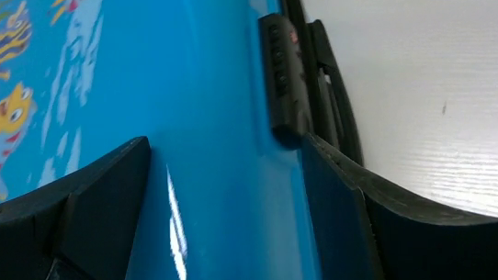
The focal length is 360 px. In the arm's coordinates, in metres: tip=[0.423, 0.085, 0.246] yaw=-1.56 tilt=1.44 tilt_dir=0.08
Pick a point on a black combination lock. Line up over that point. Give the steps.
Black combination lock: at (280, 71)
Spot straight below the gripper: (225, 144)
Error right in the image ≈ 0.020 m
Error up in the image ≈ 0.040 m
Image right, in the arm's axes = (cos(yaw), sin(yaw)) = (cos(-1.56), sin(-1.56)) = (0.011, -1.000)
Image up, in the arm's axes = (-sin(yaw), cos(yaw)) = (1.000, 0.011)
Move = error right × image right + error up × image up = 0.020 × (0.011, -1.000) + 0.040 × (1.000, 0.011) = (0.040, -0.020) m
Goal = tip + move = (0.423, 0.085) + (0.040, -0.020) = (0.463, 0.065) m
Distance to move = √(0.040² + (-0.020)²) = 0.045 m
Lined up already (within 0.02 m)? 0.045 ≥ 0.02, so no
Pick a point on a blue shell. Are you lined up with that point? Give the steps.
Blue shell: at (173, 58)
Spot straight below the gripper: (225, 144)
Error right in the image ≈ -0.020 m
Error up in the image ≈ 0.041 m
Image right, in the arm's axes = (cos(yaw), sin(yaw)) = (cos(-1.56), sin(-1.56)) = (0.011, -1.000)
Image up, in the arm's axes = (-sin(yaw), cos(yaw)) = (1.000, 0.011)
Move = error right × image right + error up × image up = -0.020 × (0.011, -1.000) + 0.041 × (1.000, 0.011) = (0.041, 0.020) m
Goal = tip + move = (0.423, 0.085) + (0.041, 0.020) = (0.464, 0.105) m
Distance to move = √(0.041² + 0.020²) = 0.046 m
Lined up (within 0.02 m)? 0.046 ≥ 0.02, so no
